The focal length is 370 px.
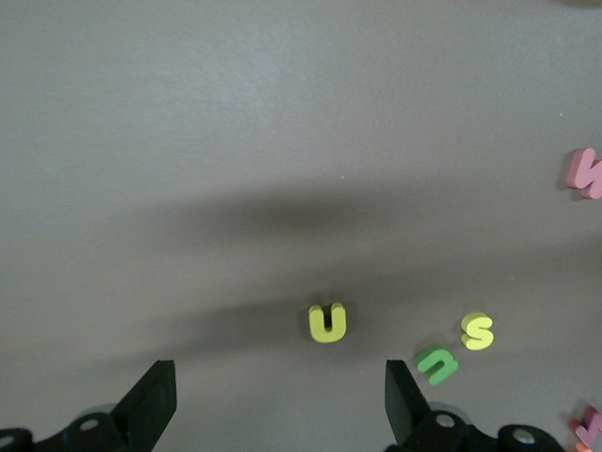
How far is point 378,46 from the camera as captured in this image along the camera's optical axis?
210mm

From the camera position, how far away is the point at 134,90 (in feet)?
0.67

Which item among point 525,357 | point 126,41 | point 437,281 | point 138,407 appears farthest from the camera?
point 525,357

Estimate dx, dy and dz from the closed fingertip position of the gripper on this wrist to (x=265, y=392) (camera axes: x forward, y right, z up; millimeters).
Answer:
(87, -16, -50)

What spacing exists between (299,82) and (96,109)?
0.379ft

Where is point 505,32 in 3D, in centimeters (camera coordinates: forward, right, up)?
(21.5, 12.0, 11.7)

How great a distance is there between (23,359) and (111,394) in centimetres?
5.8

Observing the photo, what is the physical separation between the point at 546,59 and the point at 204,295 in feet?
0.84

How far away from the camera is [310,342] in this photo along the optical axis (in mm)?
246

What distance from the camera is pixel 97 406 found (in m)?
0.24

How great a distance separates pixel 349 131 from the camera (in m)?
0.22

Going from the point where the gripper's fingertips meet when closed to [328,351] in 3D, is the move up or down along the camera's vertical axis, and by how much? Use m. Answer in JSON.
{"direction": "down", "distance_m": 0.021}

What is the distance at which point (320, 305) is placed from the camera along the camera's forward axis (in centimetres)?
24.0

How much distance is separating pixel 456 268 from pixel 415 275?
1.14 inches

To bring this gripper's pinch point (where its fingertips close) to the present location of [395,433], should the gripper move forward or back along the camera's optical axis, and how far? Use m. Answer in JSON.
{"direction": "back", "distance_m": 0.032}

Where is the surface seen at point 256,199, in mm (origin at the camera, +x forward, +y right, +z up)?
(222, -29, 19)

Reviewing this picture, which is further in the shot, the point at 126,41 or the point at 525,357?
the point at 525,357

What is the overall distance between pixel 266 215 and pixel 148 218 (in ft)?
0.23

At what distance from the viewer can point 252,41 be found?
0.666 ft

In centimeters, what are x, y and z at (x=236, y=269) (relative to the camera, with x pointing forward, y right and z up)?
(23.0, -4.2, -2.5)

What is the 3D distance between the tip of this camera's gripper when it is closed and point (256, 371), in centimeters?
9.2

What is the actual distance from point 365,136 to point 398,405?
0.492 feet

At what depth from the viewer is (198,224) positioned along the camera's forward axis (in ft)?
0.73

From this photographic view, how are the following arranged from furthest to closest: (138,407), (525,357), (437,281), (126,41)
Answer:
(525,357) → (437,281) → (126,41) → (138,407)

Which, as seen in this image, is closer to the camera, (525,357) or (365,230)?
(365,230)

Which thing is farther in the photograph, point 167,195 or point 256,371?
point 256,371

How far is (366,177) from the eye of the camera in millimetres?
225
